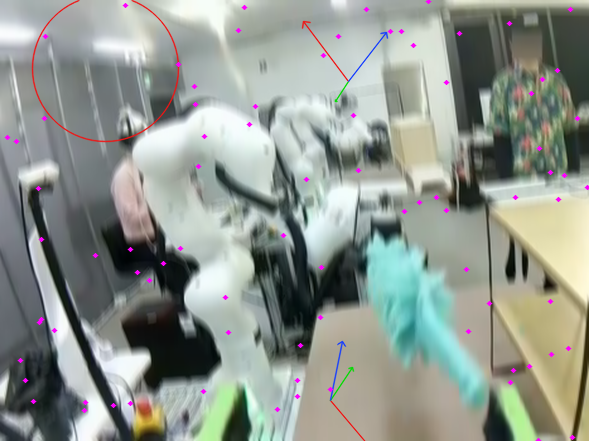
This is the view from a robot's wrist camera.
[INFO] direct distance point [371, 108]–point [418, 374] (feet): 14.8
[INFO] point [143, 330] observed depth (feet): 7.7
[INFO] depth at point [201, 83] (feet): 17.3
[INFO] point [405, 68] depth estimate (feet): 15.8
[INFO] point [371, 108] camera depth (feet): 16.5
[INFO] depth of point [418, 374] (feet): 2.8
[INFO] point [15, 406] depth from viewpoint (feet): 3.6
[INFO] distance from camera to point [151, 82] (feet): 16.6
